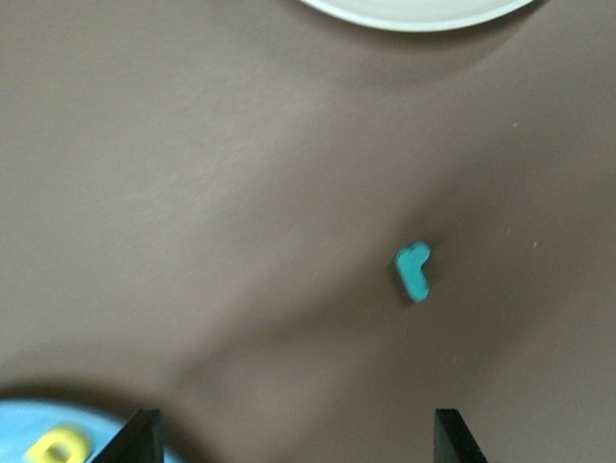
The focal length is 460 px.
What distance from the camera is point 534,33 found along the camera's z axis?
0.21 metres

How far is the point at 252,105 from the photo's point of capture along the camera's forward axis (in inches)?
8.61

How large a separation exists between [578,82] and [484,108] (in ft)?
0.15

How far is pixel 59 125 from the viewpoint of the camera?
0.721 feet

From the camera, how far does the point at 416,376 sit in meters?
0.24

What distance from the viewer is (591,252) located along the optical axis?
0.23 metres

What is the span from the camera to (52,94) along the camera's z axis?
21.8 centimetres

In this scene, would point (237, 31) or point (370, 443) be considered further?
point (370, 443)

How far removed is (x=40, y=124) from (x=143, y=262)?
0.08m

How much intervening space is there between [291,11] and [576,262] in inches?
7.36

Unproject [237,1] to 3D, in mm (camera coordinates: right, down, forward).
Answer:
(-32, -104, 212)

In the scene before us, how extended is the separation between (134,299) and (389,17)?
0.583 feet

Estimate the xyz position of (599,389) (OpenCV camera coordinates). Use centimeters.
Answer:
(15.8, 8.6, 23.8)

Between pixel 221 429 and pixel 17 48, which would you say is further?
pixel 221 429

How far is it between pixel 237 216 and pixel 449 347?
0.13m

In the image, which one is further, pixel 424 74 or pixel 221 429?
pixel 221 429

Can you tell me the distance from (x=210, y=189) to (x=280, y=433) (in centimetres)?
13.3

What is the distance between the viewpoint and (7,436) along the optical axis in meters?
0.23

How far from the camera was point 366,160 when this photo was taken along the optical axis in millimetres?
222

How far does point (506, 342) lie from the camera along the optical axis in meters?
0.23

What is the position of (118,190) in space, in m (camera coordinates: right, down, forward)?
(-0.091, -0.019, 0.224)
